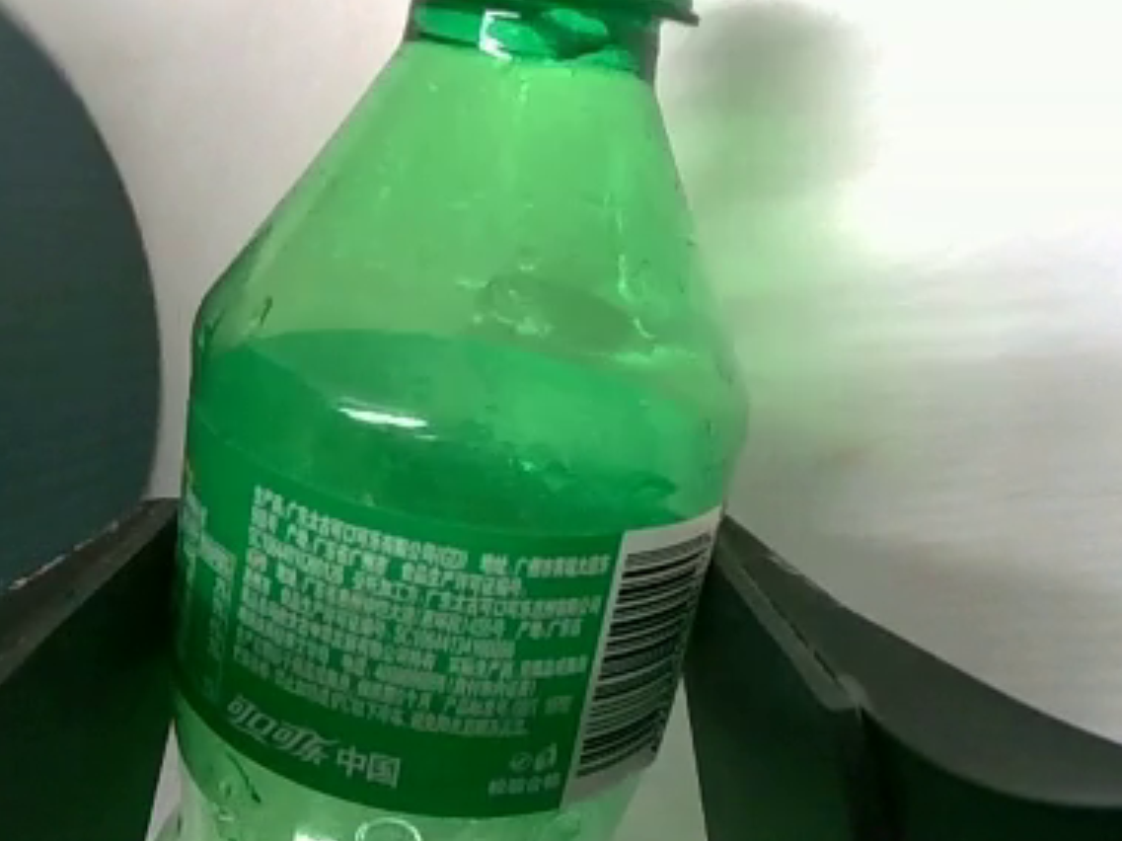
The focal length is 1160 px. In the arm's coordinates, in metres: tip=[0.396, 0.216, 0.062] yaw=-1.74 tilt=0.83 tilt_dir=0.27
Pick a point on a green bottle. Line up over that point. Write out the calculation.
Green bottle: at (457, 552)
Going straight down, the gripper lands at: (437, 546)
Error right in the image: about 0.023 m
Error up in the image: about 0.012 m
Image right, in the arm's axes = (cos(yaw), sin(yaw)) = (cos(-1.74), sin(-1.74)) = (-0.168, -0.986)
Image up, in the arm's axes = (-sin(yaw), cos(yaw)) = (0.986, -0.168)
Move = error right * image right + error up * image up = 0.023 * (-0.168, -0.986) + 0.012 * (0.986, -0.168) = (0.008, -0.025) m
Target = tip + move = (0.396, 0.216) + (0.008, -0.025) = (0.404, 0.191) m
Length of the move = sqrt(0.008^2 + (-0.025)^2) = 0.026 m
Already lined up (within 0.02 m)? 0.026 >= 0.02, so no
